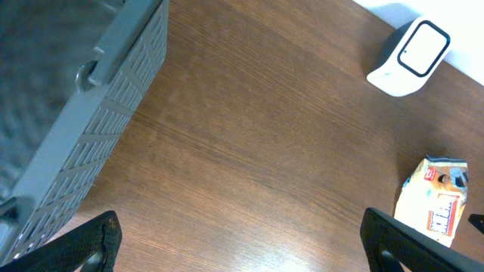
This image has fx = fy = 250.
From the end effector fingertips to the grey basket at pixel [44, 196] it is 131 millimeters.
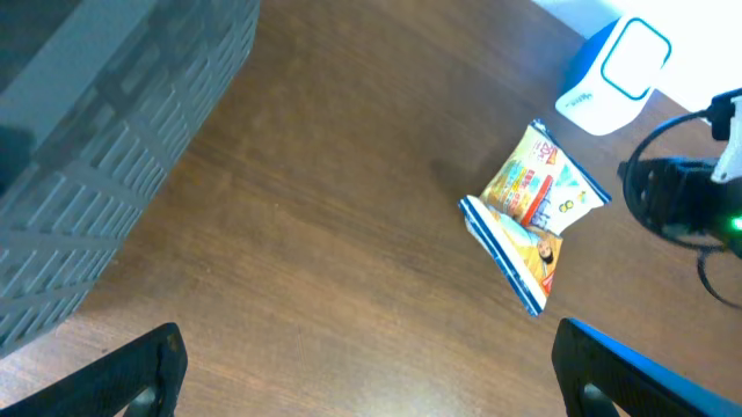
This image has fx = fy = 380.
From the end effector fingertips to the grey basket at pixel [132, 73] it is 160 millimeters.
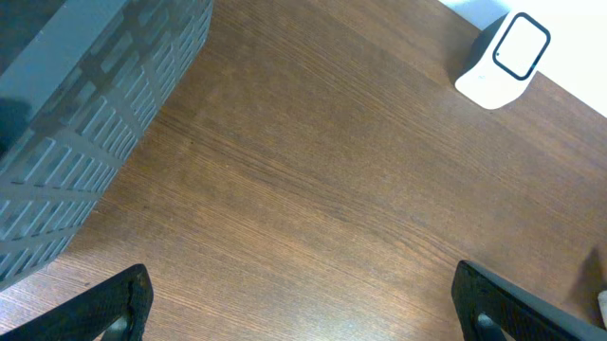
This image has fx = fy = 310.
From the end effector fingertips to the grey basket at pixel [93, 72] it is 154 millimeters.
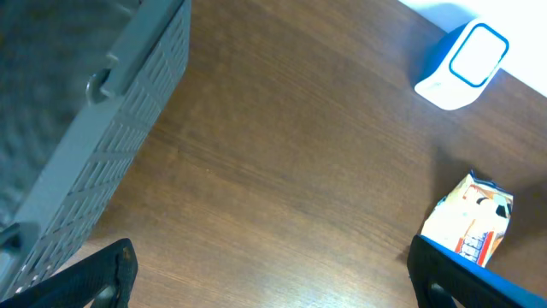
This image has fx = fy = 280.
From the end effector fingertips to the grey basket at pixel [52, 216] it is 128 millimeters.
